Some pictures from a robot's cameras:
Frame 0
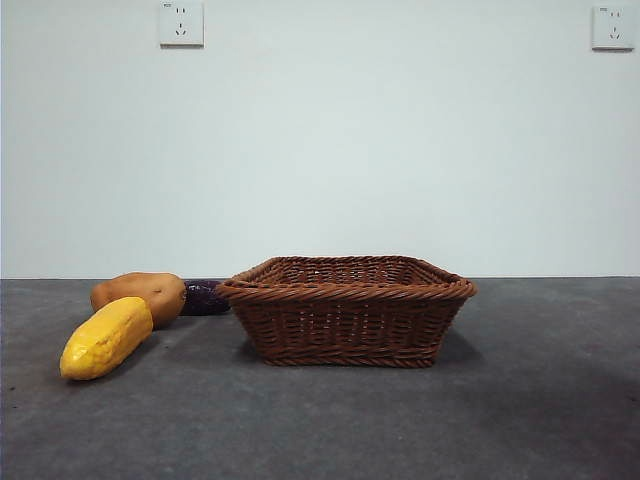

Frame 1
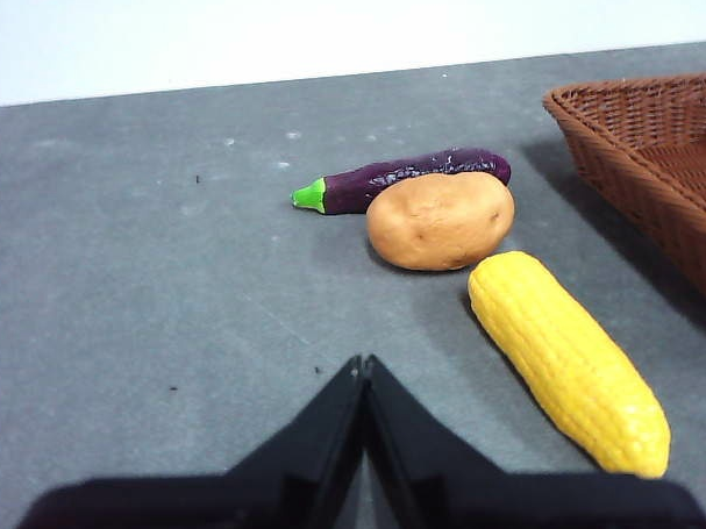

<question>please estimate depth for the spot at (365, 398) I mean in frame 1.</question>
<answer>10.9 cm</answer>
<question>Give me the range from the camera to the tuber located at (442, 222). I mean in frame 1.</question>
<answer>31.0 cm</answer>
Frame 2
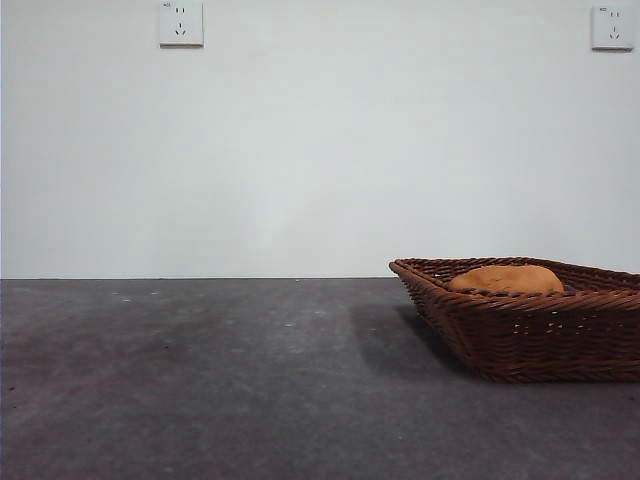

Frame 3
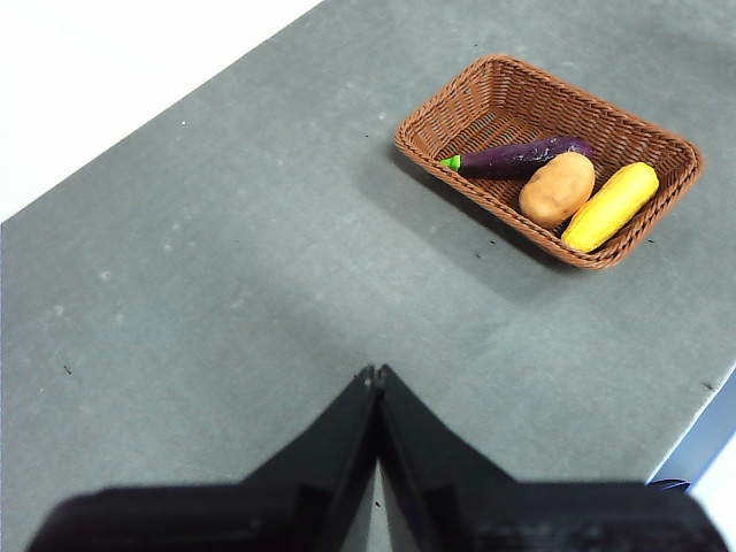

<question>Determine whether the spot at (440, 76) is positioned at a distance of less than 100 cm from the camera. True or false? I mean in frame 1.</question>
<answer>true</answer>
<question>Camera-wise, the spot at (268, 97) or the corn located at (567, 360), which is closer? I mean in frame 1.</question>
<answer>the corn located at (567, 360)</answer>
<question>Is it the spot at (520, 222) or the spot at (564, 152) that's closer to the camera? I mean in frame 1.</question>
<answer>the spot at (520, 222)</answer>
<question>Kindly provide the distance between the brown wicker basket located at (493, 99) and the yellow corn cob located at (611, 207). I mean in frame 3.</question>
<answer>24.7 cm</answer>
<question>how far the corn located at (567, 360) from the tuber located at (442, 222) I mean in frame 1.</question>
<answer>11.2 cm</answer>
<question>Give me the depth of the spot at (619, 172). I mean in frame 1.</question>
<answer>34.0 cm</answer>
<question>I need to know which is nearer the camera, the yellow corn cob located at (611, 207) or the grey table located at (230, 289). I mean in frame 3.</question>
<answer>the yellow corn cob</answer>
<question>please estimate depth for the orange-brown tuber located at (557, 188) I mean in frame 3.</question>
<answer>54.4 cm</answer>
